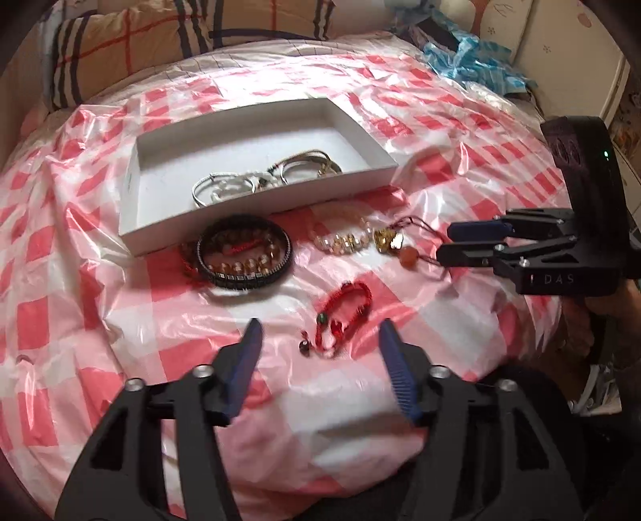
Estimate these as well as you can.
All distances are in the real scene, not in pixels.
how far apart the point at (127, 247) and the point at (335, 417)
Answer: Around 21.1 cm.
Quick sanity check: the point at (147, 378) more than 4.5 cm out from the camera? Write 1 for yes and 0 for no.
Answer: 1
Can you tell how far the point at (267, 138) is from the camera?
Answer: About 30.0 cm.
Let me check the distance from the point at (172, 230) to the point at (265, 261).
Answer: I'd say 8.8 cm.
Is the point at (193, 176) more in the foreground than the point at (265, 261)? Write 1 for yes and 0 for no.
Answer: 0
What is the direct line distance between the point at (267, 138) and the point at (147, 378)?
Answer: Looks like 30.5 cm.
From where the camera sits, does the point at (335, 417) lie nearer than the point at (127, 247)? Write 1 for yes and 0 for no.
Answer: 1
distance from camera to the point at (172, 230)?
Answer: 18.6 cm from the camera.
